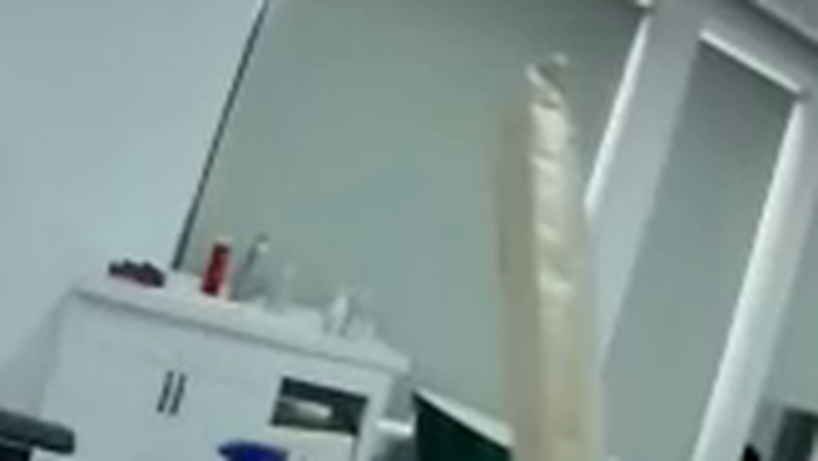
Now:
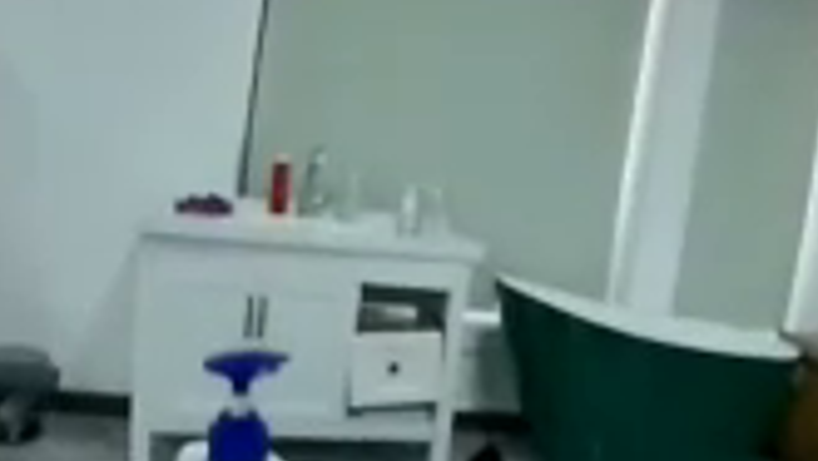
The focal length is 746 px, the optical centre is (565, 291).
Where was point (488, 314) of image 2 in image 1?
[402, 425]
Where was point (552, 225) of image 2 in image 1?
[473, 347]
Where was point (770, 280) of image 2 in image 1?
[680, 426]
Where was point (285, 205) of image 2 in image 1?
[218, 287]
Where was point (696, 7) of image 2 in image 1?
[641, 160]
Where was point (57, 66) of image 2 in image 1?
[19, 109]
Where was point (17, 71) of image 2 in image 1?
out of view
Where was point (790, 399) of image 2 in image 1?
out of view
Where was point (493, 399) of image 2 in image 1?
out of view
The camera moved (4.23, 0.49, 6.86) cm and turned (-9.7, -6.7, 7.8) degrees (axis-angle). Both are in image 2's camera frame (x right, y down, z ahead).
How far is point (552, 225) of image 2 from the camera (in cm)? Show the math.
In image 1: (473, 347)
Lens distortion: small
With the camera's turn undone = (473, 347) rotated by (9.7, 6.7, -7.8) degrees = (560, 227)
Disparity in x = 560 - 552 = 8 px, too small to triangulate
Depth by eye ≈ 311.4 cm
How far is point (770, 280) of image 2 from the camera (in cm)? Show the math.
In image 1: (680, 426)
Lens distortion: small
With the camera's turn undone = (680, 426) rotated by (9.7, 6.7, -7.8) degrees = (778, 277)
Disparity in x = 778 - 770 = 8 px, too small to triangulate
Depth by eye ≈ 356.5 cm
